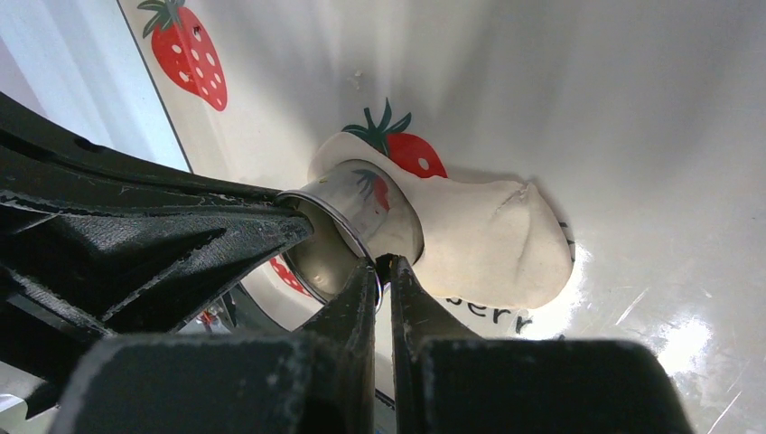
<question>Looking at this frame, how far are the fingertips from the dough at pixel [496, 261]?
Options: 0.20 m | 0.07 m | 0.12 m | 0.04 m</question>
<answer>0.04 m</answer>
